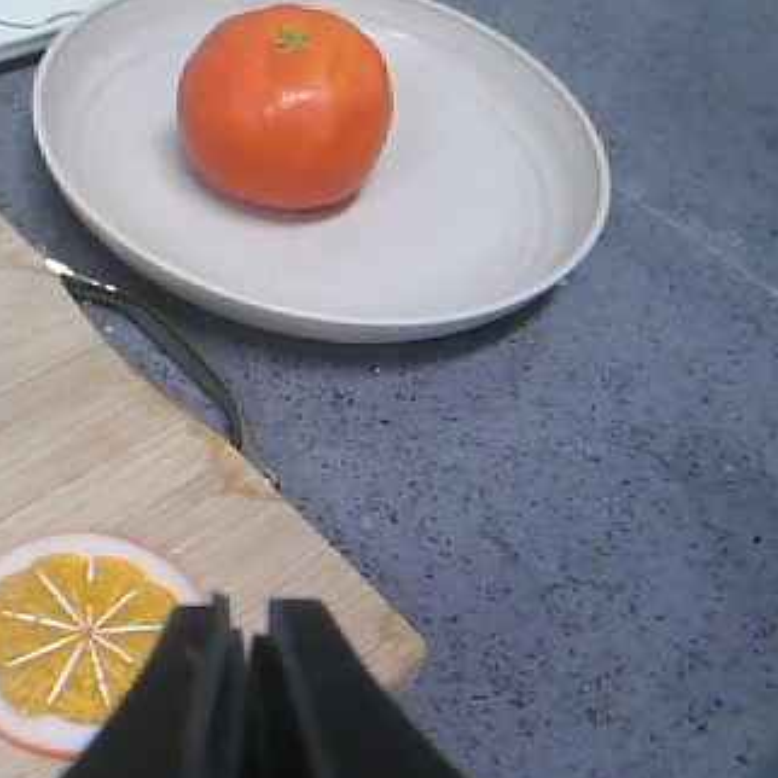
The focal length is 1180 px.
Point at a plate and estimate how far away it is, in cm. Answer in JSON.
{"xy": [482, 204], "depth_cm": 43.2}
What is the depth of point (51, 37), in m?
0.453
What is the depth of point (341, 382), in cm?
36.6
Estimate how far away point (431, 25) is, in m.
0.471
